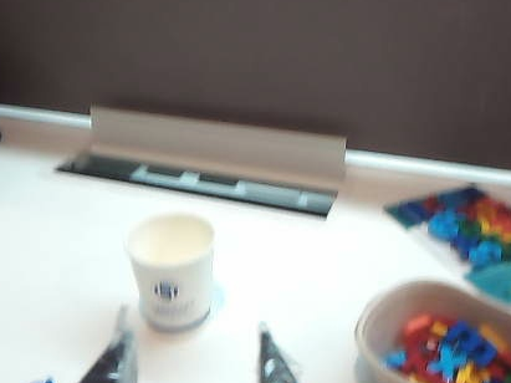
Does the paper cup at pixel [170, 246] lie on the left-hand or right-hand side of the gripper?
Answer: left
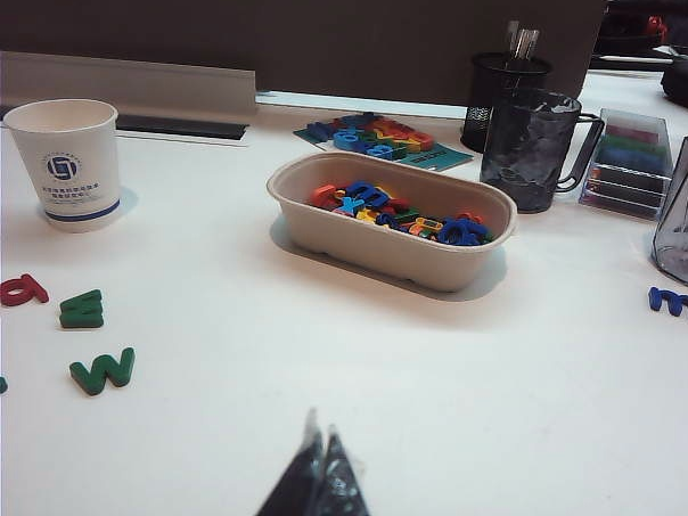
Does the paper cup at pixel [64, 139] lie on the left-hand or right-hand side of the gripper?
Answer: left
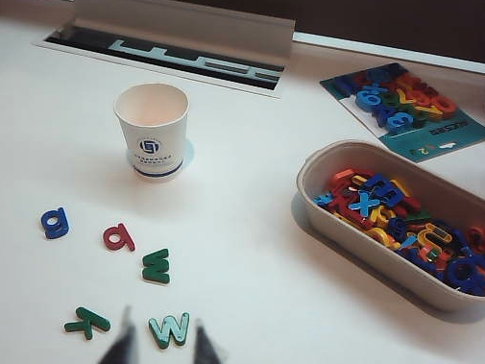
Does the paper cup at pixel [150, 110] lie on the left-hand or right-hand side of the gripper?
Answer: left
